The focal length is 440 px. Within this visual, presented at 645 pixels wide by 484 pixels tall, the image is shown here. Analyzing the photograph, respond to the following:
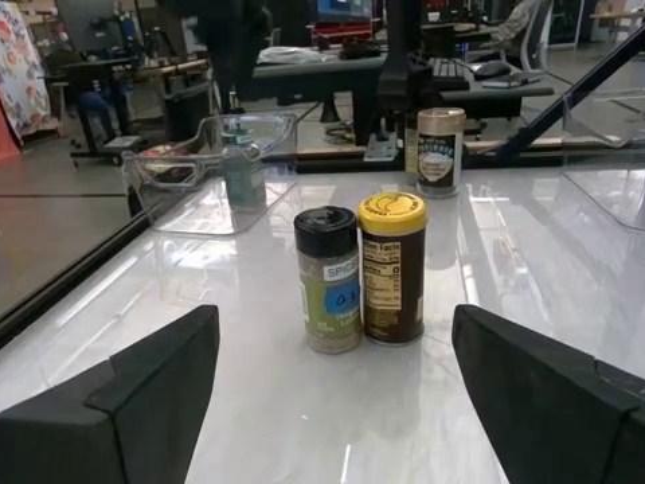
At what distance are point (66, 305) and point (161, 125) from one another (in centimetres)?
510.4

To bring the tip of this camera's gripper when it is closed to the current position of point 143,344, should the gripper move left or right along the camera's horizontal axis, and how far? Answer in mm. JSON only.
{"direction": "left", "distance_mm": 37}

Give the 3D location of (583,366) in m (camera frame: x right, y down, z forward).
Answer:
(0.043, 0.021, 0.074)

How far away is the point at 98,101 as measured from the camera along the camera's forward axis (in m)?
4.394

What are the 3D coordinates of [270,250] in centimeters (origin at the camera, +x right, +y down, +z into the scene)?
(-6.1, 1.0, 50.6)

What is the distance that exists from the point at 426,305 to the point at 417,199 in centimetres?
11.4

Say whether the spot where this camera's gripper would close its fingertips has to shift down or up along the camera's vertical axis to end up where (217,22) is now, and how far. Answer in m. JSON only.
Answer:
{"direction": "up", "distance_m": 0.235}

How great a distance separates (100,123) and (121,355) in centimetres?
529.3

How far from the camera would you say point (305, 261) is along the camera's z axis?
307mm

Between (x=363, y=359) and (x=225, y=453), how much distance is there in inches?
4.73

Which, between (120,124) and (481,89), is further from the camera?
(120,124)

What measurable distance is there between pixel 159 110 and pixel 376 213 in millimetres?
5496

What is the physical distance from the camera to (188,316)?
0.096m

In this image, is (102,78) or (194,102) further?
(194,102)

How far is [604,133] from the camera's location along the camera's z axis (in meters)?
0.700

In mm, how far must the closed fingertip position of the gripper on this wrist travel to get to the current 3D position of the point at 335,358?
234

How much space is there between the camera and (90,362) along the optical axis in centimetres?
34.8

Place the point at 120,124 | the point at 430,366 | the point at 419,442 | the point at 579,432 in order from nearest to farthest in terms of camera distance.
the point at 579,432, the point at 419,442, the point at 430,366, the point at 120,124

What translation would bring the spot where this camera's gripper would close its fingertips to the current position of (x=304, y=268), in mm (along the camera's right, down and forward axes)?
(-17, -1, 201)

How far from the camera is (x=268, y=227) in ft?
1.846

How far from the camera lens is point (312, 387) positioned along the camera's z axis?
1.009 feet

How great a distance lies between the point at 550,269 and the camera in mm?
422

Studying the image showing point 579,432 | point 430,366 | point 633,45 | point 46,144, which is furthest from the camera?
point 46,144

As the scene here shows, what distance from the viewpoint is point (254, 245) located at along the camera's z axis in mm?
520

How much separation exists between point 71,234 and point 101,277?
2.923 meters

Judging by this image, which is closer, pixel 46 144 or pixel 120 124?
pixel 120 124

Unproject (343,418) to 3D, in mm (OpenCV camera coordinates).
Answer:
(13, 114, 281)
